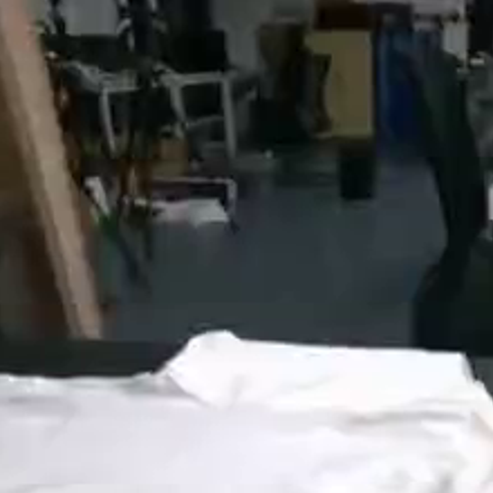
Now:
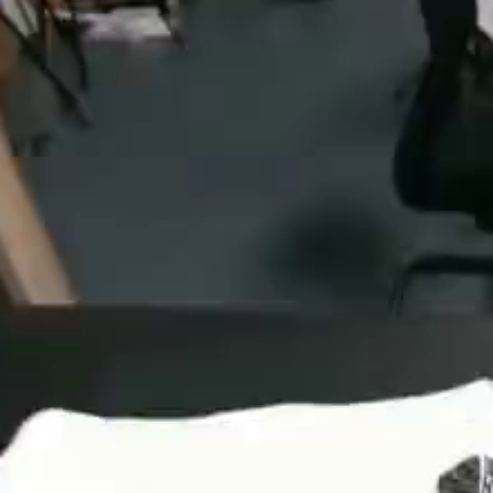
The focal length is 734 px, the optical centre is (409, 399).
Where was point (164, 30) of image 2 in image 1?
[223, 217]
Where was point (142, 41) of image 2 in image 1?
[202, 225]
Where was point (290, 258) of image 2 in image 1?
hidden
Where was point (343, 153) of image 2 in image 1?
[372, 323]
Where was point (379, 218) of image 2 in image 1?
hidden
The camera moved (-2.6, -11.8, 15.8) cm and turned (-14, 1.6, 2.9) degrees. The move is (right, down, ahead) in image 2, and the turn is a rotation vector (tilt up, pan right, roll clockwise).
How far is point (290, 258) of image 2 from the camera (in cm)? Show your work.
In image 1: hidden, so can't triangulate
Estimated depth ≈ 207.9 cm
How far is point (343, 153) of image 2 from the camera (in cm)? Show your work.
In image 1: (372, 323)
Lens distortion: small
Corrected for the turn = (372, 323) rotated by (14, -1.6, -2.9) degrees = (340, 136)
Disparity in y = 136 − 153 = -17 px
Pixels from centre = 136 − 399 = -263 px
Depth = (focal length × move down − pixels from centre × move ahead) / disparity = (734 × (-11.8) − (-263) × 15.8) / (-17) = (-8661.2 − (-4155.4)) / (-17) = -4505.8 / (-17) = 265.0 cm
